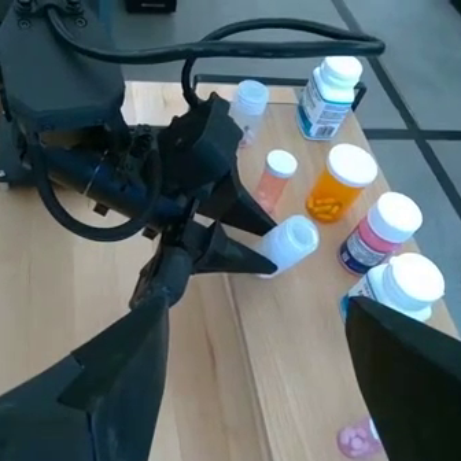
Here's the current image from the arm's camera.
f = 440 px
In gripper coordinates, the offset from the fingertips to the white bottle seen at (328, 93) is 100 millimetres to the right, 41 millimetres up and 366 millimetres forward.
The TCP must translate sideways to align with the white cap seen at (351, 165), by 106 millimetres to the right.
In the pointing direction, the distance still to close between the jaws and the white cap seen at (351, 165) is 287 millimetres.
